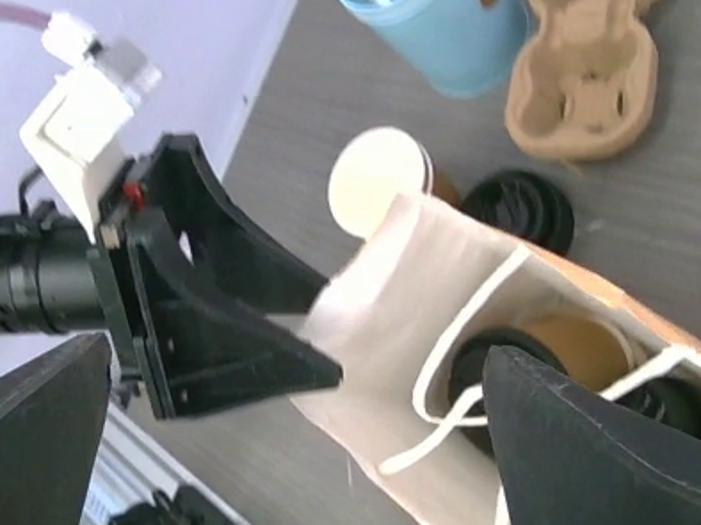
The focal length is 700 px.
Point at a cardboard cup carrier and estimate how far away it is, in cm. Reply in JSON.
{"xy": [602, 24], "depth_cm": 51.3}
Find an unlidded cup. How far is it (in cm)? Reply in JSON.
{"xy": [370, 180], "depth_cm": 55.4}
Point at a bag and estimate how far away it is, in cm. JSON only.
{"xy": [395, 317], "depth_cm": 36.9}
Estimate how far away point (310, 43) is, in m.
0.781
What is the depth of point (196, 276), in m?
0.292
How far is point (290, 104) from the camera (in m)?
0.777
